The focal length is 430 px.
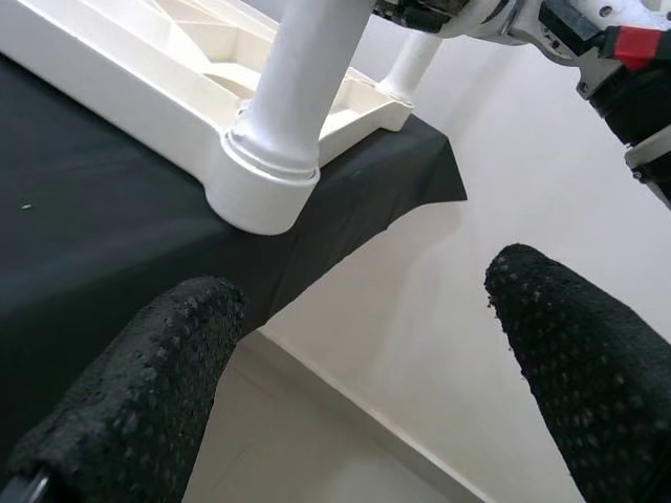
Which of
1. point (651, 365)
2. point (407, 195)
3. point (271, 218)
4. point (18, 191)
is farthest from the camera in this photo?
point (407, 195)

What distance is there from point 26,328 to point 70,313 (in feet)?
0.05

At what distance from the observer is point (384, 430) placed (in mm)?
915

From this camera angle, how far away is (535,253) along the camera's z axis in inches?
3.75

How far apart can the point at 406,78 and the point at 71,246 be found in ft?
1.49

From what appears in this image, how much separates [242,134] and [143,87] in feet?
0.26

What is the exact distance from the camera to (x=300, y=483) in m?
0.82

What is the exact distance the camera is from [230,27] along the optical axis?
0.47 m

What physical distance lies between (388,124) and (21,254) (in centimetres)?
42.6

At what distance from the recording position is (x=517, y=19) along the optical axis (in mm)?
256

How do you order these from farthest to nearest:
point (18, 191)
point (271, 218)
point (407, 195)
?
1. point (407, 195)
2. point (271, 218)
3. point (18, 191)

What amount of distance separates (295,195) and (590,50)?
18.6cm

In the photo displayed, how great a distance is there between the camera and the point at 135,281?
7.61 inches

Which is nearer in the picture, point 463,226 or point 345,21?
point 345,21

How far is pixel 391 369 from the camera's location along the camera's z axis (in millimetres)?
872

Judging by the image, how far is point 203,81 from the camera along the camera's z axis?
265mm

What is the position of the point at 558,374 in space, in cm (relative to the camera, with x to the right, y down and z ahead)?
(3.8, 2.1, 7.4)

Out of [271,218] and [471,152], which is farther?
[471,152]

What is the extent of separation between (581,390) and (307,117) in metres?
0.20

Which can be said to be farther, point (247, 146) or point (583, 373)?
point (247, 146)

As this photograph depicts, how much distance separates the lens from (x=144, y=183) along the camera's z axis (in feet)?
0.79

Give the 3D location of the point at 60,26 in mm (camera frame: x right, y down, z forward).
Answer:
(-165, -133, 253)

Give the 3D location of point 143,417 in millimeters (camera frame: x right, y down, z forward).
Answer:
(-27, 23, 58)
